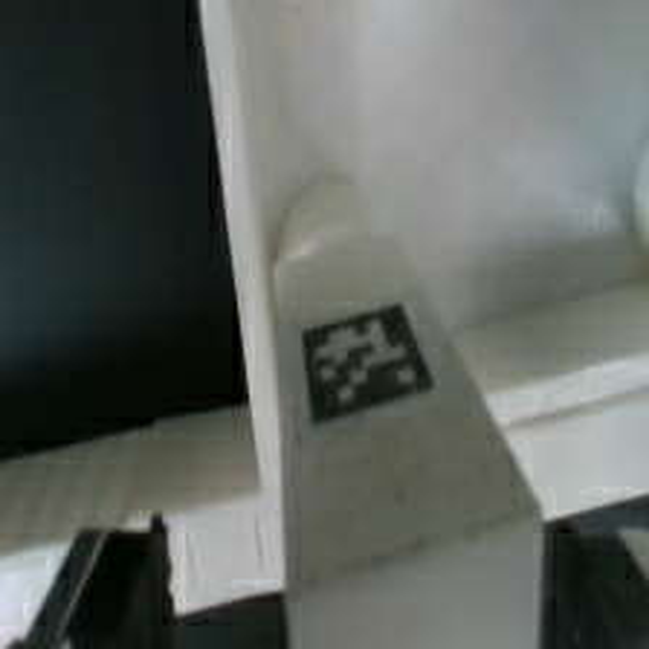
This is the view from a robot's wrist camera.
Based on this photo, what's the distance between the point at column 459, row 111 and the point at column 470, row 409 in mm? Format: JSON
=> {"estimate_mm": 81}
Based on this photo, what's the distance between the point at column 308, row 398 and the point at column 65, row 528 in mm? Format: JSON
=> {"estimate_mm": 94}
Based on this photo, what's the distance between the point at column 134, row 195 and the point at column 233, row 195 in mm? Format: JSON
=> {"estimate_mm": 44}
